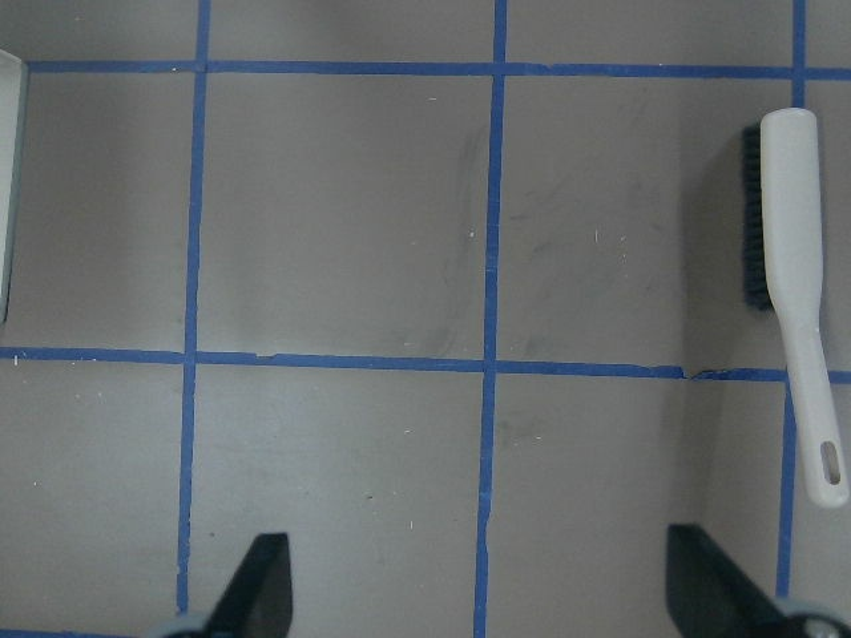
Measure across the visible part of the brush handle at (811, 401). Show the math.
Actual size ≈ 12.1 cm
Edges: (799, 326), (830, 506)
Size in the image = √((830 - 799)² + (506 - 326)²) = 183 px
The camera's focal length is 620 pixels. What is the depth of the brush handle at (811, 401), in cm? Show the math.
Depth = focal length · actual size / size in the image = 620 · 12.1 / 183 = 41.0 cm
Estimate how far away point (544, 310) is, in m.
0.493
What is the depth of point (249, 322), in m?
0.502
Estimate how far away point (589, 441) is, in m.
0.492
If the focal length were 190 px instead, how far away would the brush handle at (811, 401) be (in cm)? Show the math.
Depth = focal length · actual size / size in the image = 190 · 12.1 / 183 = 12.6 cm
